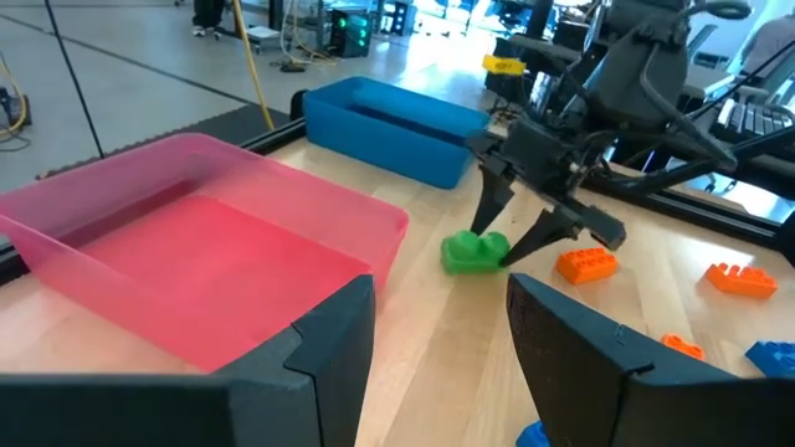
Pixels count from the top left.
**In the photo, does the orange block seen at (584, 266) appear to the left of the hand? Return a boolean.**
False

**How distant is the small green studded brick seen at (473, 253) from the gripper fingertips? Report lengths in mm.**
300 millimetres.

**By how much should the gripper move forward to bring its tips level with the blue block seen at (772, 354)? Report lengths in mm.**
211 millimetres.

